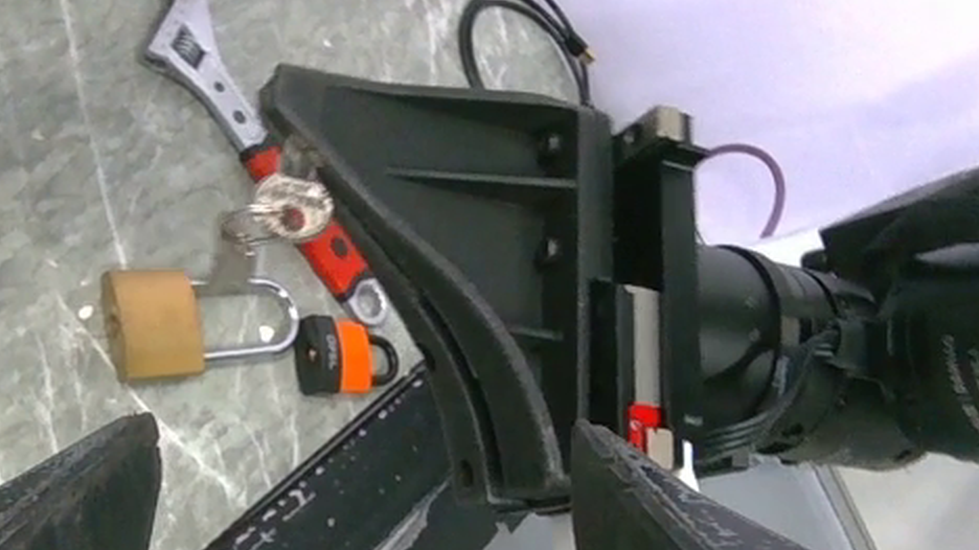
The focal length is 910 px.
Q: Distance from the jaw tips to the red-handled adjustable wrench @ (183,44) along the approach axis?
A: 14.7 inches
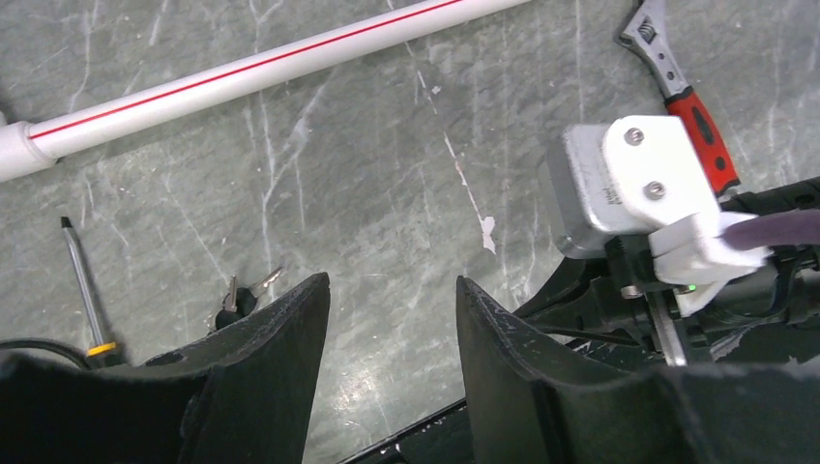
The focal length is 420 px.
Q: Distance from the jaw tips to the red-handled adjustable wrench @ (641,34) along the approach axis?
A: 12.3 inches
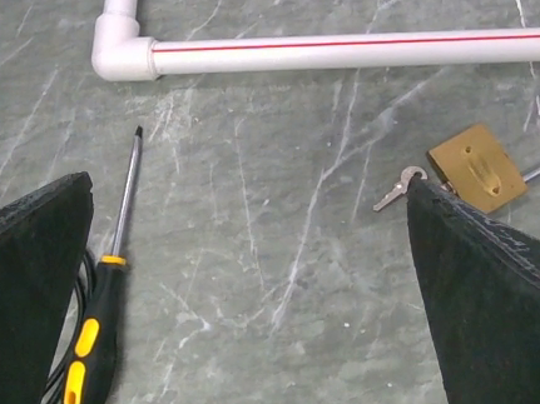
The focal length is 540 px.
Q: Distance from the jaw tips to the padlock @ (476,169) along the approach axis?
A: 5.1 inches
